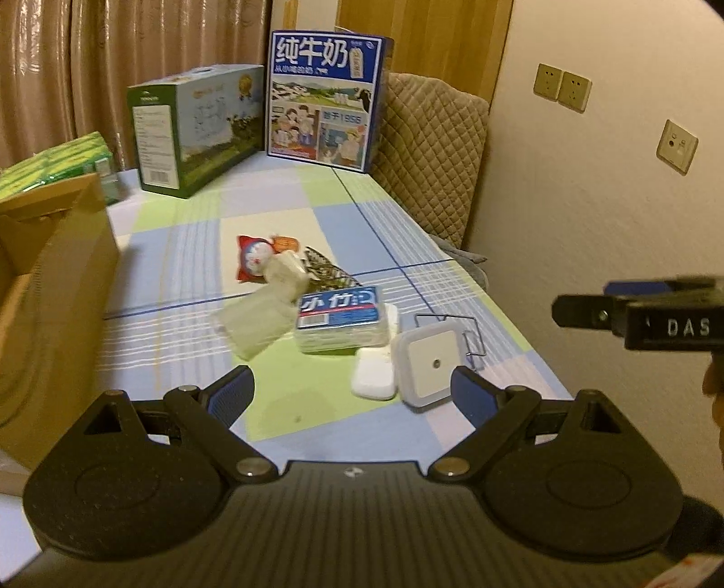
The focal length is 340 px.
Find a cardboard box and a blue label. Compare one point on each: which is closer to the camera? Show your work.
Cardboard box: at (197, 121), depth ≈ 46.4 cm
Blue label: at (345, 307), depth ≈ 31.0 cm
Compare the depths: 31.0 < 46.4
Closer to the camera: blue label
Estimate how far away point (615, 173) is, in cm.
55.7
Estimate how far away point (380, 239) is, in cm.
48.1
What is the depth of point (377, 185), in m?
0.616
